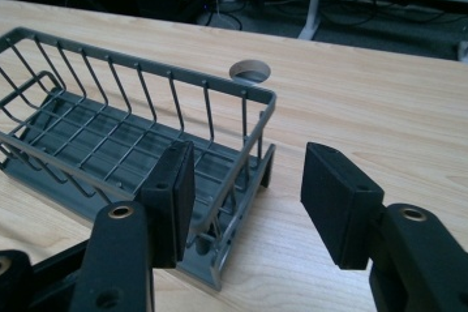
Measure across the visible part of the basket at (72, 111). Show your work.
True size ~ 13.1 cm
Edge pixels: (71, 208), (140, 59)
Apparent size = sqrt((140 - 71)**2 + (208 - 59)**2) = 164 px
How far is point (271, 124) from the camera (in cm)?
28.7
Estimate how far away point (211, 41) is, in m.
0.389
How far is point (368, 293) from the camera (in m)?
0.187
